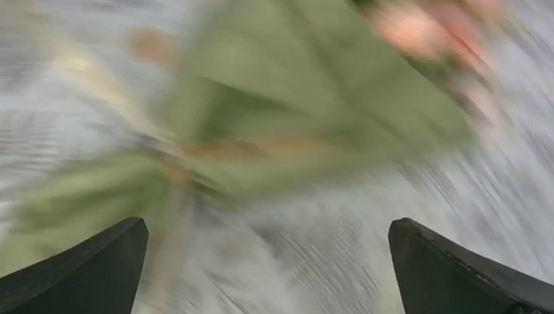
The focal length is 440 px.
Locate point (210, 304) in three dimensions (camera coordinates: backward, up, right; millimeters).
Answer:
(-344, -119, -54)

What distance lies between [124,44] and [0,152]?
5.79 inches

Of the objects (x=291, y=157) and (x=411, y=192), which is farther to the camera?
(x=411, y=192)

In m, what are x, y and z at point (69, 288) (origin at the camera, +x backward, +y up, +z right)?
(-0.092, -0.028, -0.045)

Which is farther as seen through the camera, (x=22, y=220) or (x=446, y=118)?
(x=446, y=118)

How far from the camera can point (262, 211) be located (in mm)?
374

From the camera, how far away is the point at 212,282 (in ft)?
1.148

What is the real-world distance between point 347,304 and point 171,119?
0.208 metres

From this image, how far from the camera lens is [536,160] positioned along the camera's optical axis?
1.380 feet

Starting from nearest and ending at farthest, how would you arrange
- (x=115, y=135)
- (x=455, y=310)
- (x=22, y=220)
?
(x=455, y=310) < (x=22, y=220) < (x=115, y=135)

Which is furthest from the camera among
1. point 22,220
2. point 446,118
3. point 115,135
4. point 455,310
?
point 115,135

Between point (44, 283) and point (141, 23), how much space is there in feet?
1.256

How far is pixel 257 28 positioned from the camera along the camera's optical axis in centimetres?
32.4

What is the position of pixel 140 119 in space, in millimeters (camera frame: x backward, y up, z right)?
(-392, 33, -124)

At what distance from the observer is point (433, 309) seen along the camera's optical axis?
111mm

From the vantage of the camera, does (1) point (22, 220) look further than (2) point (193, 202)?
No

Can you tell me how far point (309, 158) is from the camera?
339 mm

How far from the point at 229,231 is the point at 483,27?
0.279m

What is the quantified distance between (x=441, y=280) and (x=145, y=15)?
0.402 m

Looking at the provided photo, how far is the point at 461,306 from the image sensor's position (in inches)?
3.73

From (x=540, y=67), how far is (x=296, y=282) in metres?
0.341

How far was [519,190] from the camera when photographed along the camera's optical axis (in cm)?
40.8

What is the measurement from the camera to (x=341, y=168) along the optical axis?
1.135 ft
